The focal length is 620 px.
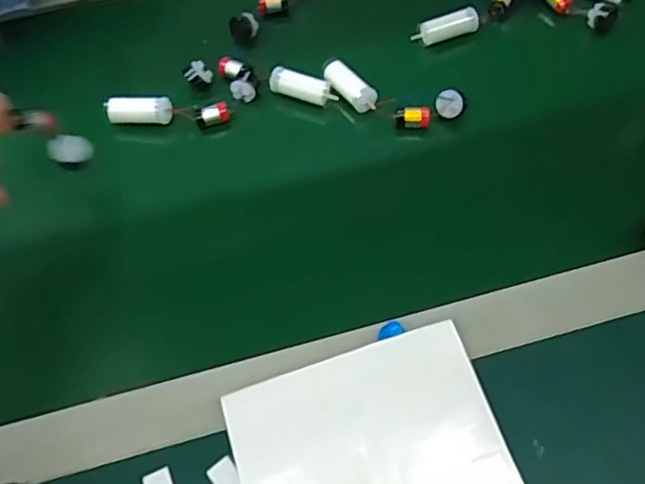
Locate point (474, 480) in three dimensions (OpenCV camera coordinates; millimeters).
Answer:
(86, 135, 352)

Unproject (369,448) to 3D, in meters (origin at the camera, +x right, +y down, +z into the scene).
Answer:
(0.028, 0.122, 0.366)

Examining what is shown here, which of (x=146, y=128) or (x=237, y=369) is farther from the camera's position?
(x=146, y=128)

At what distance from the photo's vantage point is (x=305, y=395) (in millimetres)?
378

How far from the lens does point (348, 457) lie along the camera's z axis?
1.197ft

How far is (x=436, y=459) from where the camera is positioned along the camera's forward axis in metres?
0.36

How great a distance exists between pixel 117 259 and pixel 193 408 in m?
0.26

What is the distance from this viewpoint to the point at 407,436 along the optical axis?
0.37m

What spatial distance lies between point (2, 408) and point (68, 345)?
0.246 ft

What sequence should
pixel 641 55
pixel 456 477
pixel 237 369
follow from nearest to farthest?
pixel 456 477, pixel 237 369, pixel 641 55

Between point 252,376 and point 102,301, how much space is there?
0.26 meters

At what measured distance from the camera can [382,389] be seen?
1.240 ft

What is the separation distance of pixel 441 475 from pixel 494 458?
3.2cm

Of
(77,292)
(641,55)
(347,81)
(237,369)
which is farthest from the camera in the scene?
(641,55)

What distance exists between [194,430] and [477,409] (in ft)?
0.56

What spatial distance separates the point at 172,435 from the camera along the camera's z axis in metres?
0.38

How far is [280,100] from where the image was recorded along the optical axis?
53.8cm

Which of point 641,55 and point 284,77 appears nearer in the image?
point 284,77

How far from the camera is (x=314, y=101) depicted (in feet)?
1.71

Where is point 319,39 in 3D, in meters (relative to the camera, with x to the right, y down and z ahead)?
(-0.003, -0.201, 0.617)

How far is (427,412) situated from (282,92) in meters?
0.29

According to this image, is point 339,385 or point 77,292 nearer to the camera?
point 339,385

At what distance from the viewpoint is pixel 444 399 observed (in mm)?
371
